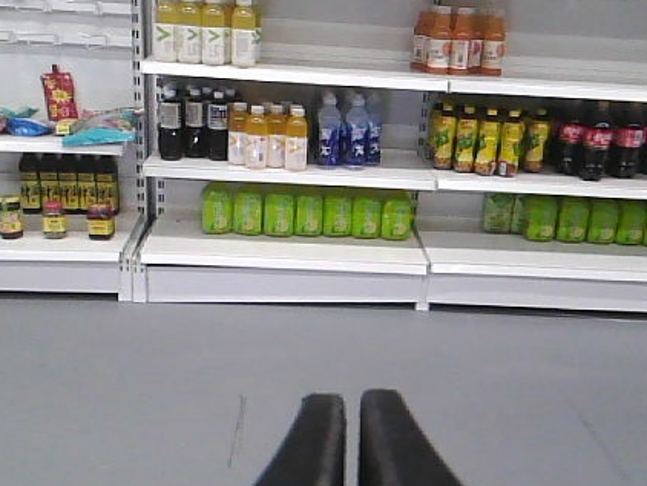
[INFO] camera proximity pixel (83,440) vs pixel (120,152): pixel (83,440)
[INFO] farther from camera (pixel (132,469) vs pixel (460,3)): pixel (460,3)
[INFO] pixel (330,287) depth from viewpoint: 2.34 metres
[INFO] camera-to-pixel (312,166) distance: 2.35 metres
[INFO] viewer distance to pixel (402,180): 2.30 metres
